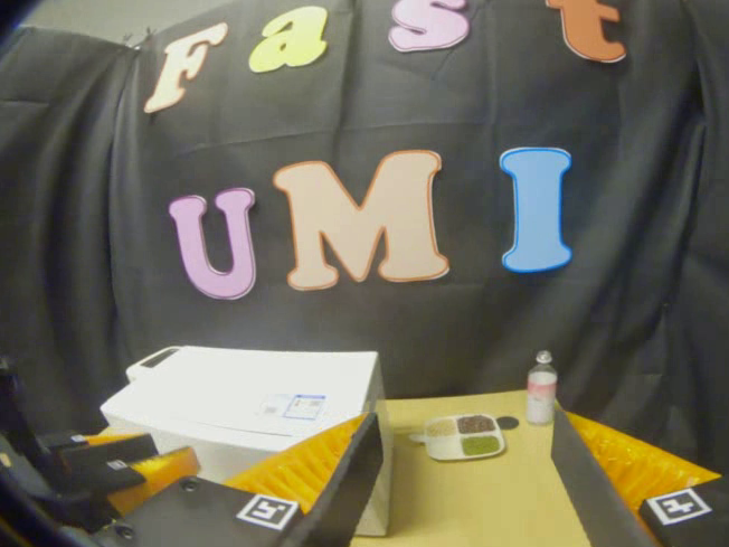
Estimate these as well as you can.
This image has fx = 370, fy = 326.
Input: As seen in the photo, which lies farther from the camera: the spot at (536, 180) or the spot at (443, 482)?
Output: spot at (536, 180)
Input: Which one's further back, the microwave located at (254, 401) or the spot at (507, 123)?
Output: spot at (507, 123)
Input: What's the z-distance of the spot at (542, 143) from the camera? I need it in centimeters. Digits only.
Output: 63.9
